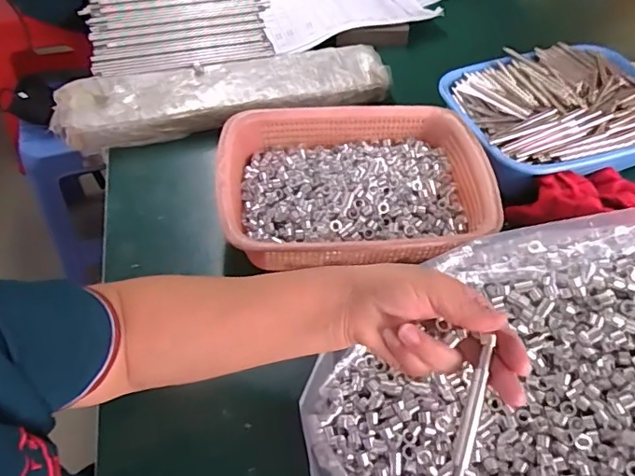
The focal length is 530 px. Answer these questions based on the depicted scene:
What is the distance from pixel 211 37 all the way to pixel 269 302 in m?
0.513

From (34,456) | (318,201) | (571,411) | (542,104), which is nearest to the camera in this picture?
(34,456)

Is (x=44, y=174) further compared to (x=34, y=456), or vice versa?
(x=44, y=174)

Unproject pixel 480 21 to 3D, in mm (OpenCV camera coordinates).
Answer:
(299, -399, 972)

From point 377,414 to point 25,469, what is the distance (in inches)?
10.28

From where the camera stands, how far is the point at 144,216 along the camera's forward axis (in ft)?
2.005

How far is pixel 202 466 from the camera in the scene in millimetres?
448

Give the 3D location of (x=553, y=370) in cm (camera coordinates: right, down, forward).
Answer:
(19.8, 11.1, 44.3)

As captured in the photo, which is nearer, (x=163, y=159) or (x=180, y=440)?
(x=180, y=440)

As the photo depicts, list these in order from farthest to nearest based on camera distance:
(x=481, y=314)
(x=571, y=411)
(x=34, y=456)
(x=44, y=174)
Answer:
1. (x=44, y=174)
2. (x=571, y=411)
3. (x=481, y=314)
4. (x=34, y=456)

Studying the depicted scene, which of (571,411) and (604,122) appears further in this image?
(604,122)

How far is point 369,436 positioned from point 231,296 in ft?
0.534

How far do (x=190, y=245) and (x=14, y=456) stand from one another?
0.336m

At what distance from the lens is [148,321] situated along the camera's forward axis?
0.412m

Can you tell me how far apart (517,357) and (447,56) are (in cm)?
65.0

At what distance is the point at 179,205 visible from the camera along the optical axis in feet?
2.038

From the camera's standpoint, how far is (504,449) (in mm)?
424

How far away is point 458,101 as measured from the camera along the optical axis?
0.669 metres

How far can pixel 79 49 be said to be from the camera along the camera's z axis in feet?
4.585

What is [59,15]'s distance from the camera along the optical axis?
4.368 feet

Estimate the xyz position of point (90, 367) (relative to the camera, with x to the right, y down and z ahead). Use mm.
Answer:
(-168, 95, 390)

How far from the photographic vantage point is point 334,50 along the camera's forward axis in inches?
30.49

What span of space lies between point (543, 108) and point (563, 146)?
0.063m
